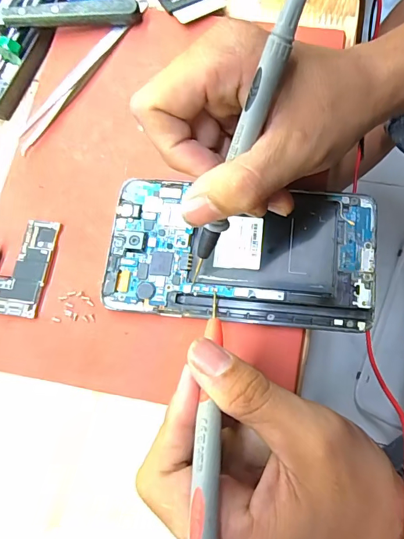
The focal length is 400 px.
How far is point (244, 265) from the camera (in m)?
0.22
